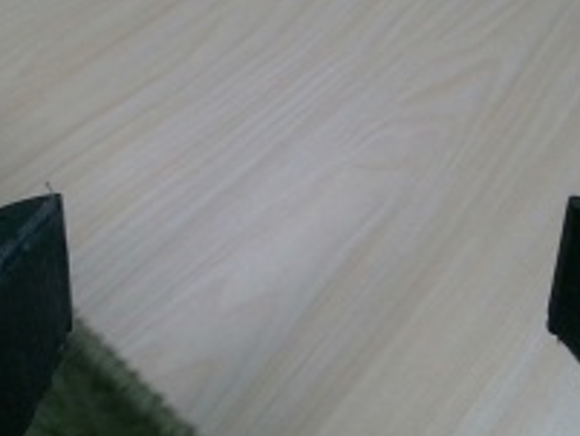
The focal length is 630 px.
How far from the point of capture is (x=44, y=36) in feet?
1.118

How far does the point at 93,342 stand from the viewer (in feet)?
0.432

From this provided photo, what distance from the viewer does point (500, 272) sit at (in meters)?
0.293

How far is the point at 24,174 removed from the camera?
292mm

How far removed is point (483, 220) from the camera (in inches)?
12.08

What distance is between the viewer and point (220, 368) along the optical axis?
0.255 meters

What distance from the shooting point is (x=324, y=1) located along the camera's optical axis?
1.249 ft

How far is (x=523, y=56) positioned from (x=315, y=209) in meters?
0.171

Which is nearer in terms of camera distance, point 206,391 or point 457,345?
point 206,391

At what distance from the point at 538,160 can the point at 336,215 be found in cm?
11.5

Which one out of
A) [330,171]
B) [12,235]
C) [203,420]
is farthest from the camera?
[330,171]

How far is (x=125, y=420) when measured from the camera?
0.141 metres

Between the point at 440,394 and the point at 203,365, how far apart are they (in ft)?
0.317

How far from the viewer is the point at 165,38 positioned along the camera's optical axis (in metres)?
0.350

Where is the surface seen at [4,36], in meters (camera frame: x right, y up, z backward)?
(-0.161, 0.102, -0.338)

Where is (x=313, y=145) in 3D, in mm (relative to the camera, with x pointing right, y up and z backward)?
(11, 37, -320)

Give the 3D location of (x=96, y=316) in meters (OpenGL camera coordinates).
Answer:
(-0.081, -0.041, -0.260)

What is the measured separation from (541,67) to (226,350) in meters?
0.249

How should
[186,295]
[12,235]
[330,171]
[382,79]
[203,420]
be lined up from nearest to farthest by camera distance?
[12,235] → [203,420] → [186,295] → [330,171] → [382,79]

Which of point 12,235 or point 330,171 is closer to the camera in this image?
point 12,235

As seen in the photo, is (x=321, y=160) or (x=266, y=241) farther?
(x=321, y=160)

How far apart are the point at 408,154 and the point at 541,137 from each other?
0.076m

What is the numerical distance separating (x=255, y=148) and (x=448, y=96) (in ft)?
0.377
